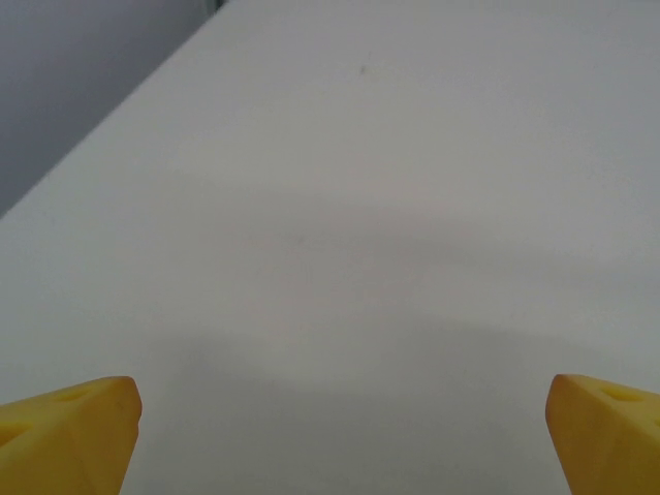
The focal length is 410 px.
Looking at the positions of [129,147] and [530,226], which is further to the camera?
[129,147]

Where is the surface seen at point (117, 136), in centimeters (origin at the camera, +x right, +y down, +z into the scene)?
(-13.2, -6.8, 24.8)

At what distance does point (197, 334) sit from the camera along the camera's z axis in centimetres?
16.0

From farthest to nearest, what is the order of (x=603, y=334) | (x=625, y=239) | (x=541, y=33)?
(x=541, y=33), (x=625, y=239), (x=603, y=334)

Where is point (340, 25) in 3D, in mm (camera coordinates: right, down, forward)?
(9, -185, 335)

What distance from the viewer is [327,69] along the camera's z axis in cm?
28.9

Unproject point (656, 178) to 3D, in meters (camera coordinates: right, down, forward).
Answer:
(0.166, -0.035, 0.204)

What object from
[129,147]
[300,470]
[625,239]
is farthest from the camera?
[129,147]

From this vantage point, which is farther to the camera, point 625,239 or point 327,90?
point 327,90

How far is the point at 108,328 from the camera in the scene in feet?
0.536

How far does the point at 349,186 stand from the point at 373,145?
37 mm

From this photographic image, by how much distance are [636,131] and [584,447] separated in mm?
220

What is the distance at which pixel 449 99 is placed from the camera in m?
0.257

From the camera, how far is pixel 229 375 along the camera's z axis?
5.84 inches

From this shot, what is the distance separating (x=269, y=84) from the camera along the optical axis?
28.0cm

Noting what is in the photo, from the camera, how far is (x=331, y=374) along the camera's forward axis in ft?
0.482

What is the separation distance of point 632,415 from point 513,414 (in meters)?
0.072

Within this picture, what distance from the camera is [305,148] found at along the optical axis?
0.232 m

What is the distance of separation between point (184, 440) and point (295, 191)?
0.124m

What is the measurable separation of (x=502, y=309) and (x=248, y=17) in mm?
332

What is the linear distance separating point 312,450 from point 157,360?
0.068 meters

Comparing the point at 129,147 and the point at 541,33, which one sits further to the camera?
the point at 541,33

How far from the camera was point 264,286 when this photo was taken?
0.566 ft
